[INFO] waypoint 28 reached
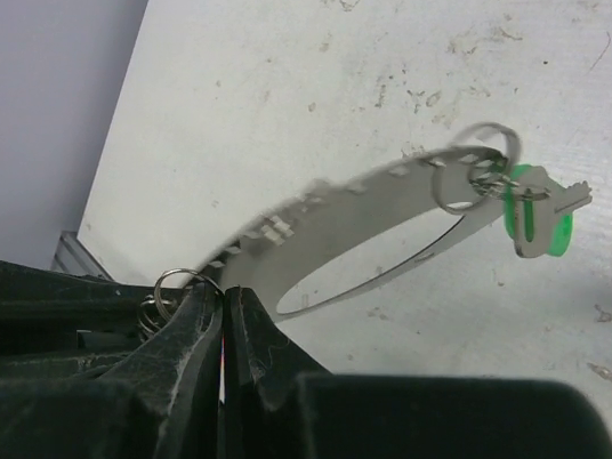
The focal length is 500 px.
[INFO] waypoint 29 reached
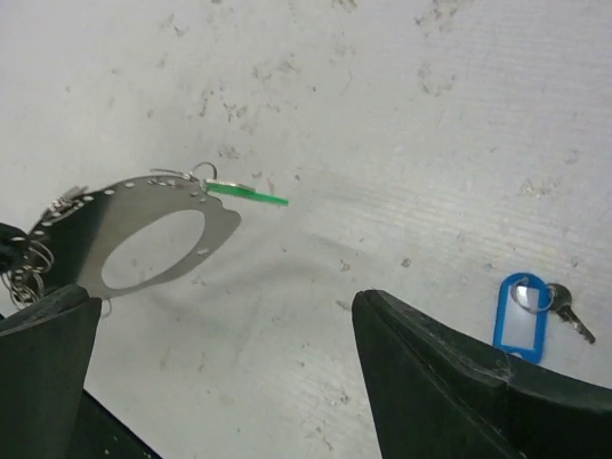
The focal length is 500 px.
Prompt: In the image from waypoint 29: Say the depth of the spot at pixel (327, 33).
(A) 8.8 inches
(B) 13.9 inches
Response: (B)

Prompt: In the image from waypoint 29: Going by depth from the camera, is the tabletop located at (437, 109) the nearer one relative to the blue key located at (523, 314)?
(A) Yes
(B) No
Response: (B)

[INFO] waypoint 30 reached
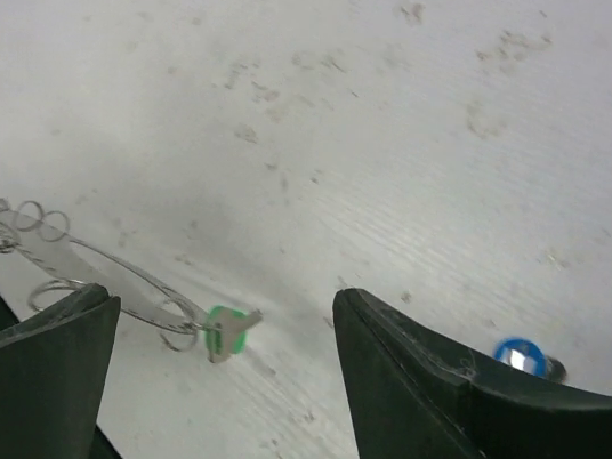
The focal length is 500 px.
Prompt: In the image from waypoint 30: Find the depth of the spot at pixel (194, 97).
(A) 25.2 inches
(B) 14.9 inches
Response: (B)

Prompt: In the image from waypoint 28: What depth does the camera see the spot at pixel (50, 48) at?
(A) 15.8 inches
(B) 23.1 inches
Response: (B)

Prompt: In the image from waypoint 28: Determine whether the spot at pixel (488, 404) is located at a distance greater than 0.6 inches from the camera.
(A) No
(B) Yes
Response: (B)

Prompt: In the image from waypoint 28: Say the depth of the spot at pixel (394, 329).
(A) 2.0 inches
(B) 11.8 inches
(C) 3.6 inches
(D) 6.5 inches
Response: (B)

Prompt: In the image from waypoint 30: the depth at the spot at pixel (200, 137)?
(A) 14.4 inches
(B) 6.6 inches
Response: (A)

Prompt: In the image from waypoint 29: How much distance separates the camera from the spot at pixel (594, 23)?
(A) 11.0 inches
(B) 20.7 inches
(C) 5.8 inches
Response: (A)

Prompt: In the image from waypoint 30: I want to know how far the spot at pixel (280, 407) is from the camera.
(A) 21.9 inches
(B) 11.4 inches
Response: (B)

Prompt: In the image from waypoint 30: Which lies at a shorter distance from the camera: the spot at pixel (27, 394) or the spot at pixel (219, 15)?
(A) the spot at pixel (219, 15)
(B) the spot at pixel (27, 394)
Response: (B)

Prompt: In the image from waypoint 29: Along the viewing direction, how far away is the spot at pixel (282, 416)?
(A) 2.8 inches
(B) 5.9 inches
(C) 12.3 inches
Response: (C)

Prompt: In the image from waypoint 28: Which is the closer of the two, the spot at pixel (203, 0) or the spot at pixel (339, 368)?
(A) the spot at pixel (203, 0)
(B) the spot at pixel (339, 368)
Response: (B)

